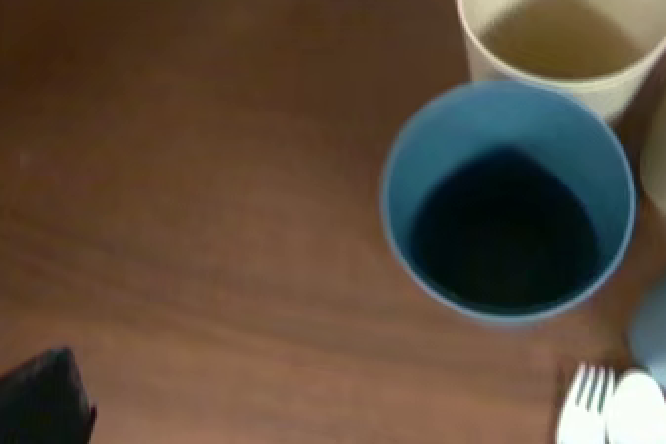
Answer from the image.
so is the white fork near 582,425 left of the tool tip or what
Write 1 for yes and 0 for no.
0

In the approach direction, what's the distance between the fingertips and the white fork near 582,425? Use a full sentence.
Depth-wise, along the approach, the white fork near 582,425 lies in front of the fingers by 17.7 cm.

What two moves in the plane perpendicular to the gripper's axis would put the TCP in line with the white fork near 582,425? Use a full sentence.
The in-plane displacement from the gripper axis to the white fork near 582,425 amounts to 9.9 cm right and 21.5 cm down.

